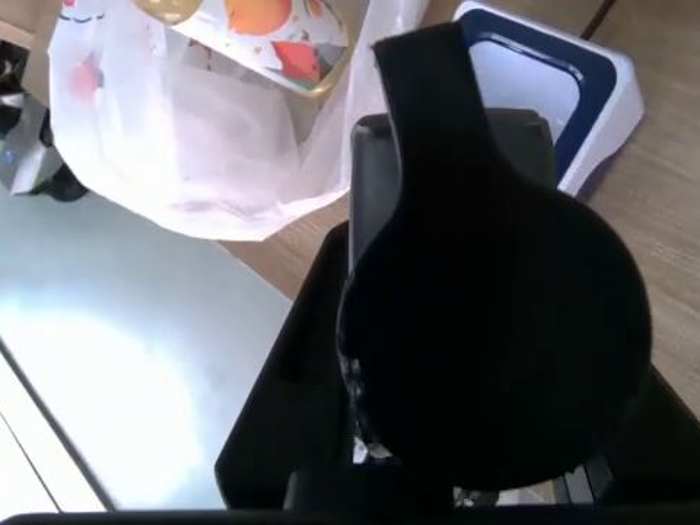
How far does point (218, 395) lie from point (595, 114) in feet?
5.13

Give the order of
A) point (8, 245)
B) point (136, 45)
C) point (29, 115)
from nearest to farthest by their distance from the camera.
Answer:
1. point (136, 45)
2. point (29, 115)
3. point (8, 245)

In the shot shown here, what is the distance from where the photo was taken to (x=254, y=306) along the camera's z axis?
1.53 metres

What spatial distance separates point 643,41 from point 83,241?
2220mm

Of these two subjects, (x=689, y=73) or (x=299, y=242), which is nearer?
(x=689, y=73)

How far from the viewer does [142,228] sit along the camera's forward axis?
6.114 feet

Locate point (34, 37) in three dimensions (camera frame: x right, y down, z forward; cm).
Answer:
(-38.9, -28.0, 62.3)

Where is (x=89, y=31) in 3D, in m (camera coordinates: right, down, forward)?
(-0.145, -0.130, 0.279)

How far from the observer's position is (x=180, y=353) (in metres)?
1.69

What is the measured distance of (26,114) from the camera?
164.5cm

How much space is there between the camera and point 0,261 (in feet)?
8.06

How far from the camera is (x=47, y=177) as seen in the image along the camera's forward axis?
66.42 inches

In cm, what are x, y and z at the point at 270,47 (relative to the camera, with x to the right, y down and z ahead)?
(-4.6, -12.6, 28.2)

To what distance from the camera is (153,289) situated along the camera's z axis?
180.0cm

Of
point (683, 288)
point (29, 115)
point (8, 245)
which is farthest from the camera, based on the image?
point (8, 245)

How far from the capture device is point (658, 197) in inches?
9.15

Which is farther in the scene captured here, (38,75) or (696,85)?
(38,75)

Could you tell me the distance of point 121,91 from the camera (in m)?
0.31

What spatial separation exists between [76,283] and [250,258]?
1.98 meters

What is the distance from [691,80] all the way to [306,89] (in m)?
0.23

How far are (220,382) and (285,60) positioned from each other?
1429mm

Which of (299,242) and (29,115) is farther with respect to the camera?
(29,115)

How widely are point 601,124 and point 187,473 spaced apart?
5.692 feet
